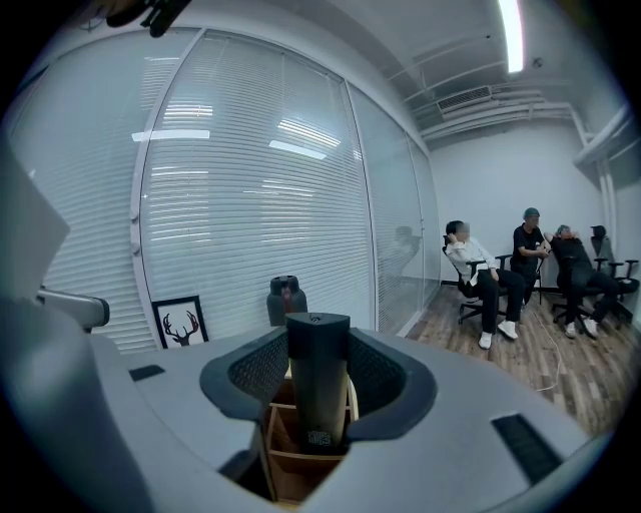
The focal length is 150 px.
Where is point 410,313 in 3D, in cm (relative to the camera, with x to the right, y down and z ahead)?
(93.1, 60.5, 138.2)

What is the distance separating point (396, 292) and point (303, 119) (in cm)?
134.8

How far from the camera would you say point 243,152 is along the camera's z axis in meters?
0.494

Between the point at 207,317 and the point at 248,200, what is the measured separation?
44.4 centimetres

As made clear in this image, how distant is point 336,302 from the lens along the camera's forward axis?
0.775 metres

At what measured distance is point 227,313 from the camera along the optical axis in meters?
0.471

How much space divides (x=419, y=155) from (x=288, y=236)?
241.7cm

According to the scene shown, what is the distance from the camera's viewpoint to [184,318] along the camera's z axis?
0.346 metres

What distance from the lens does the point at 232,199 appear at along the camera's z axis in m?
0.485

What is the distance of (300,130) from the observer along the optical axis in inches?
25.23

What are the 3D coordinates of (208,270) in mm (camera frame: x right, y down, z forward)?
(-376, 50, 440)

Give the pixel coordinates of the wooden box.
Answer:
(290,461)

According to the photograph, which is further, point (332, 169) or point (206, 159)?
point (332, 169)

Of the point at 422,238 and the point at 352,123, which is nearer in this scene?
the point at 352,123

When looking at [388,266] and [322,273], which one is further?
[388,266]

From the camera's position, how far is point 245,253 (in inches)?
20.40

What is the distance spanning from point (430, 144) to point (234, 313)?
12.257ft

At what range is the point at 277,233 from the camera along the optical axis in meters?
0.591
